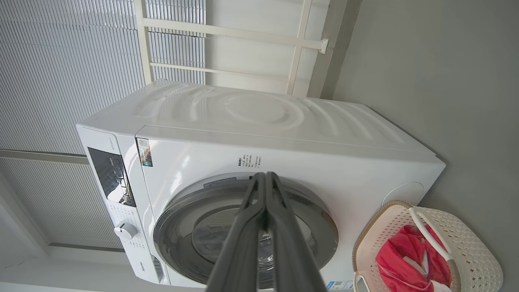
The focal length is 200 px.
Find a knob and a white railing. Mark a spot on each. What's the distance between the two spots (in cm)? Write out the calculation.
Knob: at (125, 230), depth ≈ 53.8 cm
White railing: at (298, 41), depth ≈ 107.4 cm
Difference in the image plane ≈ 98.9 cm
Depth difference = 107.4 - 53.8 = 53.6 cm
Distance = √(difference in the image plane² + depth difference²) = √(98.9² + 53.6²) = 112.5 cm
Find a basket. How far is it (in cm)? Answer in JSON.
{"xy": [475, 267], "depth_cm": 30.3}
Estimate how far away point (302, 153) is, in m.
0.418
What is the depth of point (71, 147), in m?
1.448
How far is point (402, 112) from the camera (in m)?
0.609
